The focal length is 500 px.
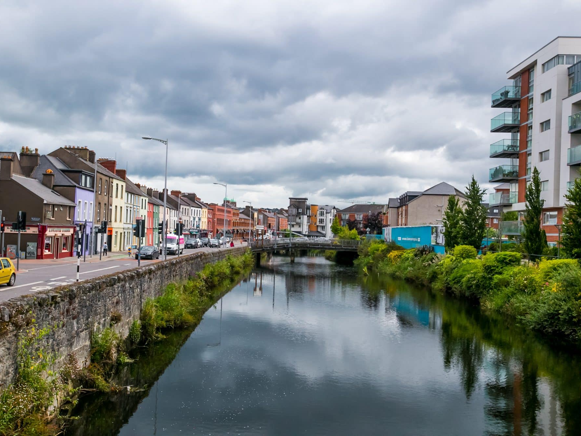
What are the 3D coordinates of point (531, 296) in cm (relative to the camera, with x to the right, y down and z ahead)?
(1163, 378, 2436)

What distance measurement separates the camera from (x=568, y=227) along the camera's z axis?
82.4 feet

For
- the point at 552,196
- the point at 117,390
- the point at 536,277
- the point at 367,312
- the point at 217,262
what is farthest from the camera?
the point at 217,262

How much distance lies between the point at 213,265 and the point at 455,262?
18.3m

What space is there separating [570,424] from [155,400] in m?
10.4

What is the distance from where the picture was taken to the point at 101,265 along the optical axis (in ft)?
109

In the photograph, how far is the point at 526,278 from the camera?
1004 inches

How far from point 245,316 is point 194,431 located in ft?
48.5

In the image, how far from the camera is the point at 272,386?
47.3 feet

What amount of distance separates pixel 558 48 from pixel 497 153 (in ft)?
32.3

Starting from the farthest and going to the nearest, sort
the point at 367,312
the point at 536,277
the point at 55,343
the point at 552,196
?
1. the point at 552,196
2. the point at 367,312
3. the point at 536,277
4. the point at 55,343

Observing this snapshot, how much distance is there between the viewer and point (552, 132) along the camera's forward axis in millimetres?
34456

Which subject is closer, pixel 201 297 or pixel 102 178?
pixel 201 297

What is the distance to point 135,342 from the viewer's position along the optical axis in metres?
17.2

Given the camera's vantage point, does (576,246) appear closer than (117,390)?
No

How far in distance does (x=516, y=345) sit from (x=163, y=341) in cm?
1395

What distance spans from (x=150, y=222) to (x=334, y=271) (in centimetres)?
2911

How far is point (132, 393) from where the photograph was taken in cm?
1325

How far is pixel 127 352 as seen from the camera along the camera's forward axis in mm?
16169

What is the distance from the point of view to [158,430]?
11195 mm

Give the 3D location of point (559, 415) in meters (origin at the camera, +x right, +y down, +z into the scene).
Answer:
(6.89, 5.06, 12.93)

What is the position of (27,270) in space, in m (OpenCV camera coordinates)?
(-14.76, 2.98, 27.58)

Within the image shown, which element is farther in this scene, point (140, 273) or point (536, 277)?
point (536, 277)
